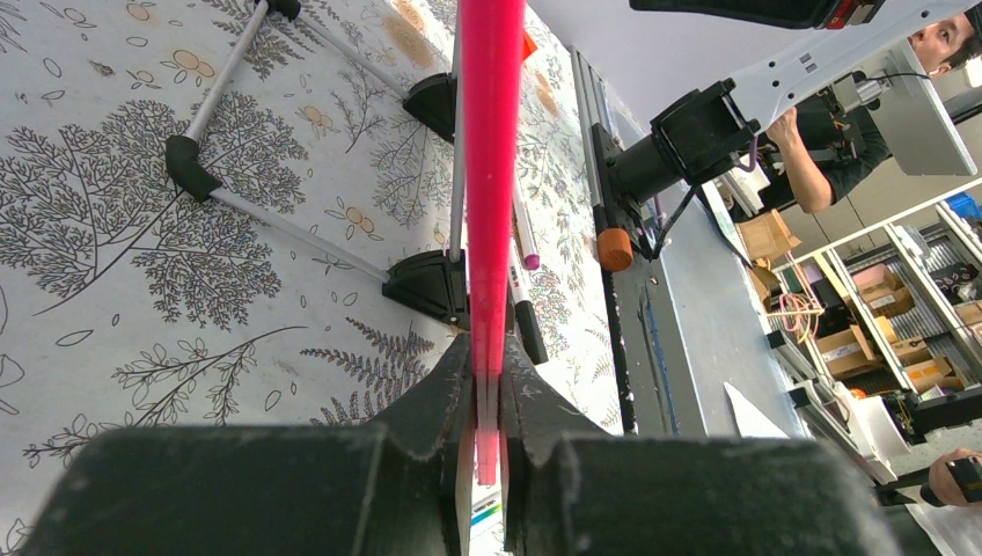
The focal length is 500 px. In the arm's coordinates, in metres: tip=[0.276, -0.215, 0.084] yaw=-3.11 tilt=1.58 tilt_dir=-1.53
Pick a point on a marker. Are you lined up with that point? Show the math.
Marker: at (526, 319)
Spot straight below the gripper: (348, 426)
Gap right in the image ≈ 0.101 m
Gap up in the image ≈ 0.101 m
Image right, in the arm's axes = (cos(yaw), sin(yaw)) = (cos(-3.11), sin(-3.11)) = (-1.000, -0.032)
Image up, in the arm's axes = (-sin(yaw), cos(yaw)) = (0.032, -1.000)
Move = gap right × image right + gap up × image up = 0.101 × (-1.000, -0.032) + 0.101 × (0.032, -1.000) = (-0.098, -0.104) m
New position = tip + move = (0.276, -0.215) + (-0.098, -0.104) = (0.178, -0.319) m
Distance to move = √((-0.098)² + (-0.104)²) = 0.143 m
Lined up (within 0.02 m)? 0.143 ≥ 0.02, so no
